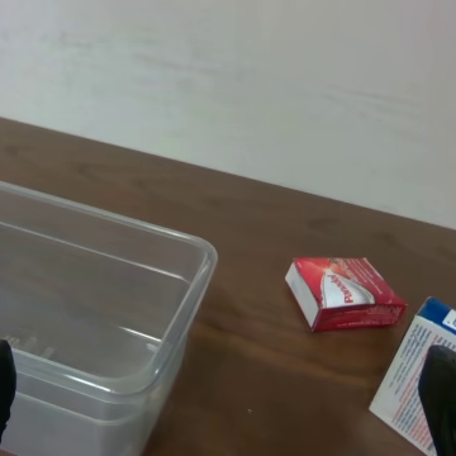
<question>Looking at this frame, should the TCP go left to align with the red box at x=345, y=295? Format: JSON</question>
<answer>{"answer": false}</answer>
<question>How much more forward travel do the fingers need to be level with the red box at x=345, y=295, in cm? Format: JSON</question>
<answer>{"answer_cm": 22.4}</answer>
